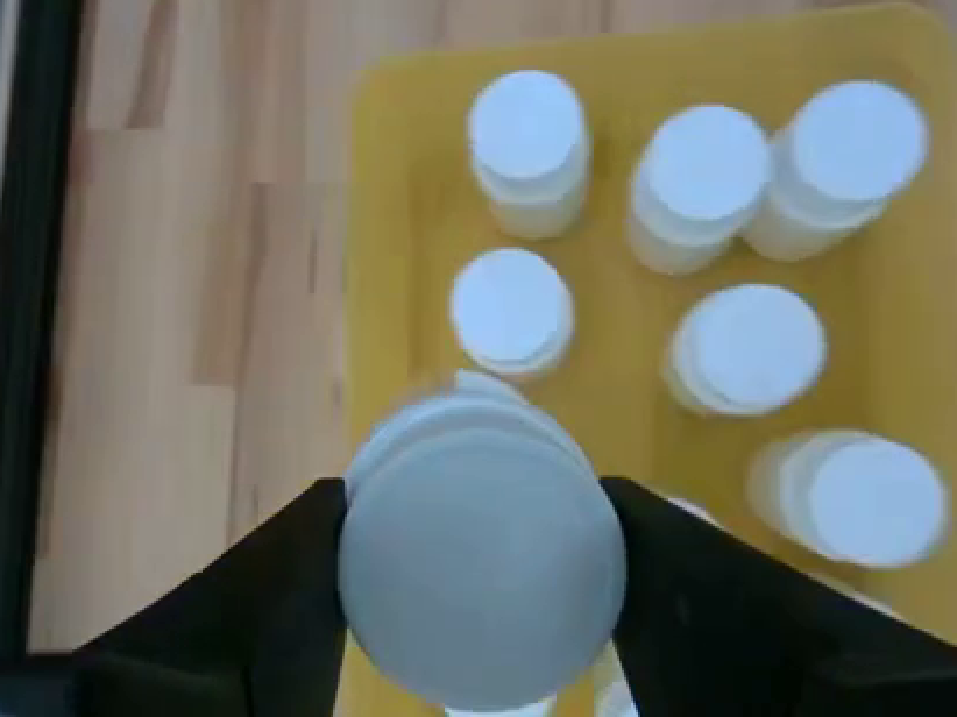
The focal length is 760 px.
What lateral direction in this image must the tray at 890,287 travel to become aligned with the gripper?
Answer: left
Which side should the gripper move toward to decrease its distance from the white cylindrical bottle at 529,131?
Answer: right
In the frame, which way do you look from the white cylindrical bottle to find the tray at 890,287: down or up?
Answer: down
